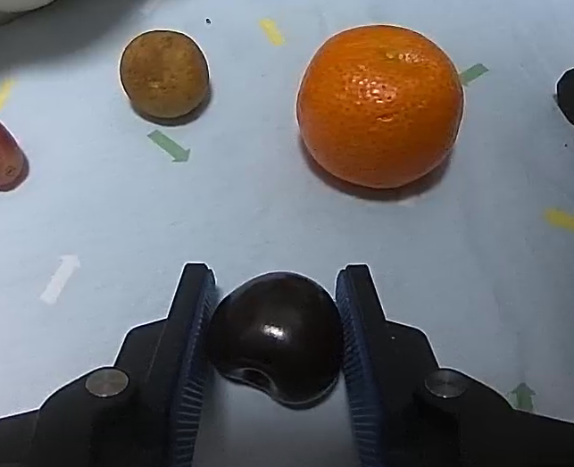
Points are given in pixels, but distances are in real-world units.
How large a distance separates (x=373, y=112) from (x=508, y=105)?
6.7 cm

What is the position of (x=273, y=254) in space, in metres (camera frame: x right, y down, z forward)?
(-0.003, 0.005, 0.138)

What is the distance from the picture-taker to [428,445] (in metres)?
0.08

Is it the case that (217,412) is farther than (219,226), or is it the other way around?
(219,226)

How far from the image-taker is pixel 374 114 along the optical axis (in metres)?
0.13

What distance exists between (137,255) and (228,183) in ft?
0.10

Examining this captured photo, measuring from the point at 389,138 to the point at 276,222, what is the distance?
37 millimetres

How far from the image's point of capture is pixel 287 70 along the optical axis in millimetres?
172

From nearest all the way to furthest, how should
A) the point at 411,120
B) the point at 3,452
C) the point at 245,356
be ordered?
the point at 3,452, the point at 245,356, the point at 411,120

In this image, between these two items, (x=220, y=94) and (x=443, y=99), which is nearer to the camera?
(x=443, y=99)

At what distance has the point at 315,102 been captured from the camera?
0.436 feet

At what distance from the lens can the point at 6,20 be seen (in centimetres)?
17.7

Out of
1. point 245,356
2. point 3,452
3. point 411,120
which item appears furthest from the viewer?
point 411,120

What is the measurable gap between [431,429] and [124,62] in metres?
0.13

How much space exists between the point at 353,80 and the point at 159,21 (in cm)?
9.2

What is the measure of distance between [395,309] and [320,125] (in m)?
0.05

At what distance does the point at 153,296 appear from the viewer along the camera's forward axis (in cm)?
13.1

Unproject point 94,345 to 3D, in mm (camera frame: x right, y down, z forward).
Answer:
(-45, 28, 124)

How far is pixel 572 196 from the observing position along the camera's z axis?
14.9cm

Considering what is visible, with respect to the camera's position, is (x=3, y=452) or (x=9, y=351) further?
(x=9, y=351)

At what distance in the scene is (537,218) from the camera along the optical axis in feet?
0.47

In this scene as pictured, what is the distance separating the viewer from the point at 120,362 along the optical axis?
0.299 ft

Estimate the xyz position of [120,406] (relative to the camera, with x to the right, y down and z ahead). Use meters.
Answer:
(-0.025, 0.027, 0.078)
